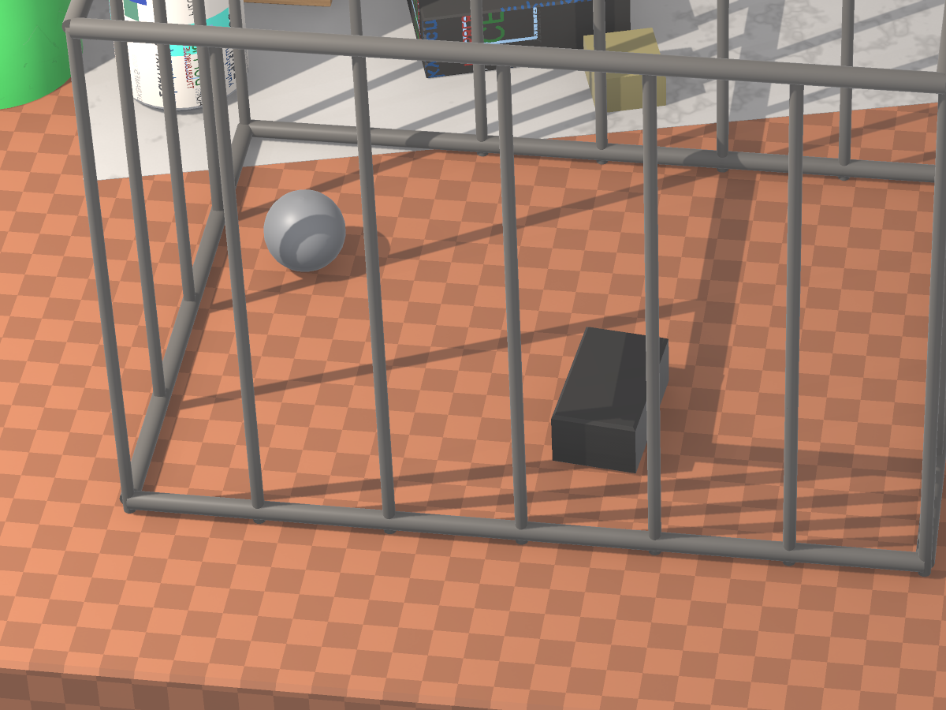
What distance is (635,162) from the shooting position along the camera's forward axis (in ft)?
5.514

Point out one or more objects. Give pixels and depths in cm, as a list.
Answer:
- block (605, 401): 154.5 cm

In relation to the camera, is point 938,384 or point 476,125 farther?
point 476,125

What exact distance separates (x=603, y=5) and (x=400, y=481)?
0.695 feet

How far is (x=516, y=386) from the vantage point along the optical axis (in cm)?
147.4

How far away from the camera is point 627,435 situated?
1.536 meters

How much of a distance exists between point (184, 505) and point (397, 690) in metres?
0.118

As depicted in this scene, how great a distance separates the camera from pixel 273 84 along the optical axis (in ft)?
5.681

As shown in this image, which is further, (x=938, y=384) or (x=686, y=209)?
(x=686, y=209)

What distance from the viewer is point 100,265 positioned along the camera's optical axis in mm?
1467

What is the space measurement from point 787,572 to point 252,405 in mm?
196

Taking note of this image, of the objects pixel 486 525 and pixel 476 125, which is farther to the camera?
pixel 476 125

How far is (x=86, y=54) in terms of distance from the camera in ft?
5.748

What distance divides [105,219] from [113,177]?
0.086 feet

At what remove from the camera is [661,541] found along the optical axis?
1511 millimetres

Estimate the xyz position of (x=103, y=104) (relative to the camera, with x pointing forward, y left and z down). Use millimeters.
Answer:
(1726, 148, -100)

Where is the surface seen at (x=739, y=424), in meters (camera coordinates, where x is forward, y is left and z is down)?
(1.567, -0.097, 0.025)

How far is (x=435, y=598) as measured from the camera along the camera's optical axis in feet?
4.933
